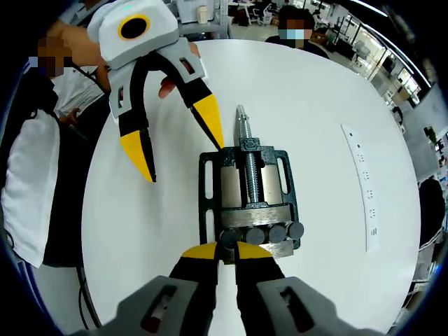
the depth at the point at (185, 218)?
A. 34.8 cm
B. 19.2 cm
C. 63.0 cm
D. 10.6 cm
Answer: B.
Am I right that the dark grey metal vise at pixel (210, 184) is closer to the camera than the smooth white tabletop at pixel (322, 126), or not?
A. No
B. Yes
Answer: B.
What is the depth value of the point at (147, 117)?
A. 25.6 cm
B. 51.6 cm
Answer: A.
